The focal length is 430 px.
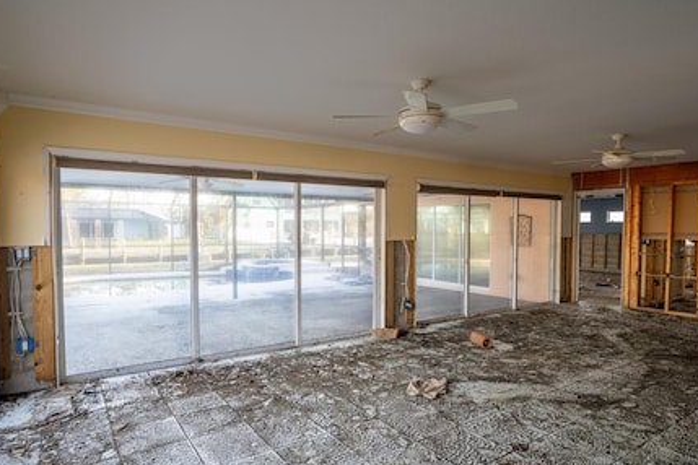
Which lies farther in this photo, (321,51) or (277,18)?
(321,51)

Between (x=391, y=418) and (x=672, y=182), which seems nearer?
(x=391, y=418)

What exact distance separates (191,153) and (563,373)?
14.6ft

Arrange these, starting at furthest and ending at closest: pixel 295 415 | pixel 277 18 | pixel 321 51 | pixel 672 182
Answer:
pixel 672 182 > pixel 295 415 > pixel 321 51 > pixel 277 18

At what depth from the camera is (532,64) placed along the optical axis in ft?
10.3

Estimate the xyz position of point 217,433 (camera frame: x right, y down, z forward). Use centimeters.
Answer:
(-96, 145, 306)

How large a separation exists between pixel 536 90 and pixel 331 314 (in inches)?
179

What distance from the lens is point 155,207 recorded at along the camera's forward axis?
471cm

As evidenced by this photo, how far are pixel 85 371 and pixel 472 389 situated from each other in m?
3.73

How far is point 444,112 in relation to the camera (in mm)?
3333

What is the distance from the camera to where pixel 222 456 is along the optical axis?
2751mm

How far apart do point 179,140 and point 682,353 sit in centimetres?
623

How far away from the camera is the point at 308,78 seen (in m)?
3.35

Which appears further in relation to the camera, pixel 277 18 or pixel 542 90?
pixel 542 90

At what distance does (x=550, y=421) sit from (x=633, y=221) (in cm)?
623

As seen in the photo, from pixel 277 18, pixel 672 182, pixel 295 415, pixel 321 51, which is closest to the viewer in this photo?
pixel 277 18

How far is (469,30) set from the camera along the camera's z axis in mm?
2580

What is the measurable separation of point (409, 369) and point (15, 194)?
406cm

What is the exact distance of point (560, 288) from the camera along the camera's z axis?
28.9 feet

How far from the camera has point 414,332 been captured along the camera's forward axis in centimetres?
618

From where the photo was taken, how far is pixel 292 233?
17.5 ft

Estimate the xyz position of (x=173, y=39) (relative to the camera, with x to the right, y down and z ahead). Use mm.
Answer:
(-1094, -1191, 2662)

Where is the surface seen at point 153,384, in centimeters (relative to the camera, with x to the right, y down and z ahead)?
(-184, 143, 396)
